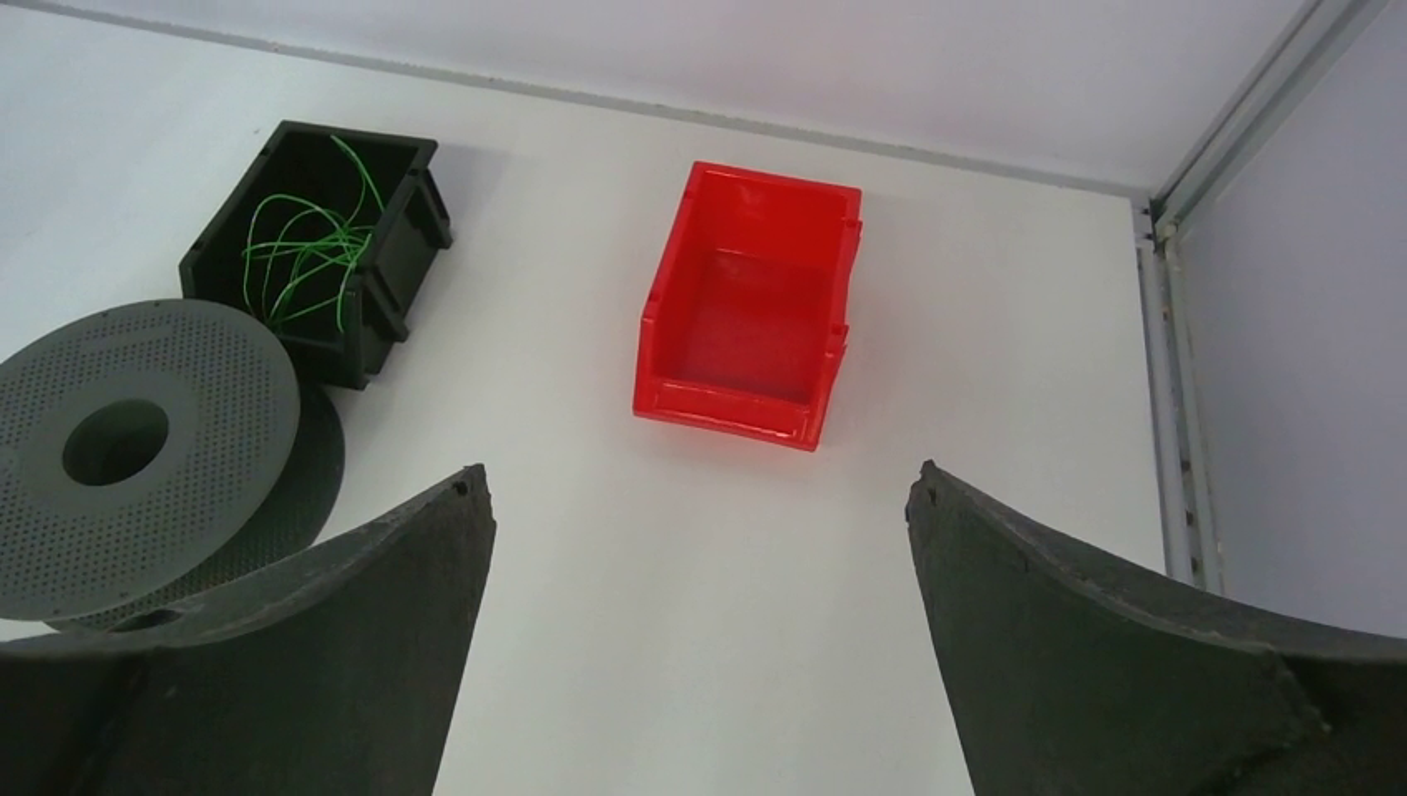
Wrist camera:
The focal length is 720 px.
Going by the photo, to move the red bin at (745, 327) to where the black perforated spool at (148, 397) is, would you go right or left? left
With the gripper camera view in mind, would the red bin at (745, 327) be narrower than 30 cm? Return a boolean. true
